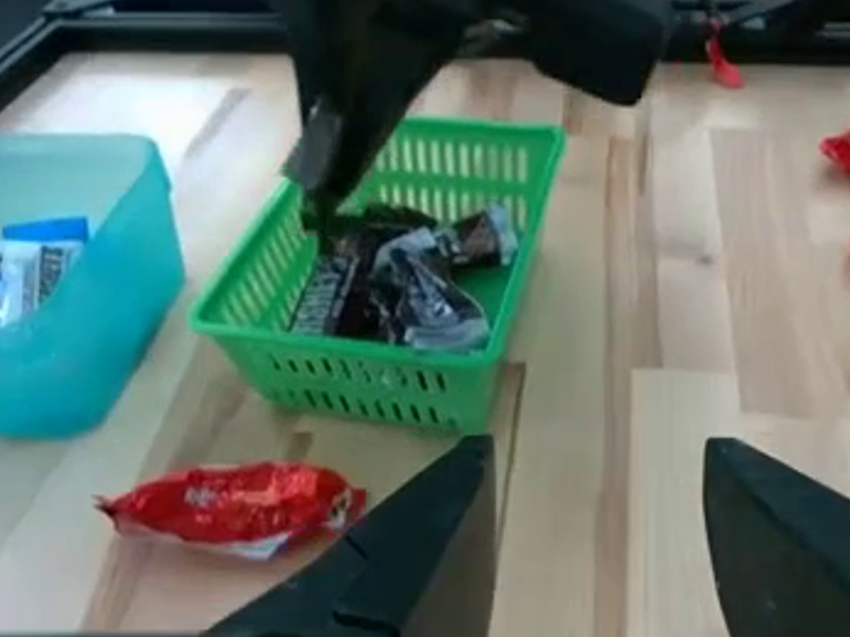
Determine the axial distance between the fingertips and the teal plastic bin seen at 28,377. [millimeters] about 165 mm
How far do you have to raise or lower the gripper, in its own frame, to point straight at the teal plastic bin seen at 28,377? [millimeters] 57 mm down
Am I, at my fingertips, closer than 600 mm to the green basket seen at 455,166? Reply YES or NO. YES
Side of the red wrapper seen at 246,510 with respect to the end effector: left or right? left
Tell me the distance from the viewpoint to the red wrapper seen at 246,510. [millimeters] about 268 mm
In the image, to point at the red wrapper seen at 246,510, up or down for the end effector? down
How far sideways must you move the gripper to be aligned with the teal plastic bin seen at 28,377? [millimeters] 192 mm to the left
